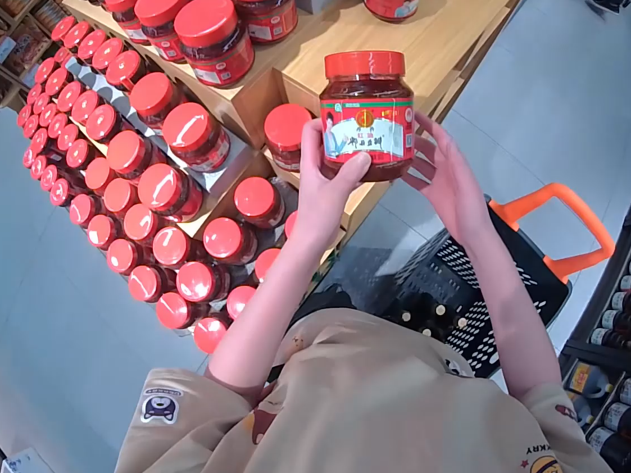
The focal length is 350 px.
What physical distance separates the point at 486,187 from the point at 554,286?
2.441ft

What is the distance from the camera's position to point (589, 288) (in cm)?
140.8

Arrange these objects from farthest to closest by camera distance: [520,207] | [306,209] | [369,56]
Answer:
[520,207]
[306,209]
[369,56]

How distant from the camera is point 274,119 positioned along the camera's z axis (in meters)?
0.496

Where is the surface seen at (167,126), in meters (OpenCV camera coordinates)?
(-0.216, -0.161, 0.454)

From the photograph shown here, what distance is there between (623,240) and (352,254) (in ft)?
4.909

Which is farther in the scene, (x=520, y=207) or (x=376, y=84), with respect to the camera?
(x=520, y=207)

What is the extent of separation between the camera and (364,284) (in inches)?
55.08

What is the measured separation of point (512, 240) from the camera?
818 mm

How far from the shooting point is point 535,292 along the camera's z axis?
0.857 meters

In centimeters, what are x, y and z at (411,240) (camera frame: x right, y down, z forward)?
(41.0, 1.4, 143.9)

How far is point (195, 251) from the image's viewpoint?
0.648 meters

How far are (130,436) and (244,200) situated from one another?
0.529 meters

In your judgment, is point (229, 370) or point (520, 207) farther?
point (520, 207)

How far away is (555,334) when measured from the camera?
4.604ft

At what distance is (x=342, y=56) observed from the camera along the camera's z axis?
0.261 m

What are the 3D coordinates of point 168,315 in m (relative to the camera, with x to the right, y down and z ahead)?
(-0.299, 0.157, 0.643)

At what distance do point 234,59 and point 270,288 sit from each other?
0.274 m

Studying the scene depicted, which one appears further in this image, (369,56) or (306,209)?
(306,209)

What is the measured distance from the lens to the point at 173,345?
49.07 inches

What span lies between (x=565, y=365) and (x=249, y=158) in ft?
5.421

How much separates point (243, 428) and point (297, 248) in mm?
170

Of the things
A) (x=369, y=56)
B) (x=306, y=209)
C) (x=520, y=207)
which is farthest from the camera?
(x=520, y=207)
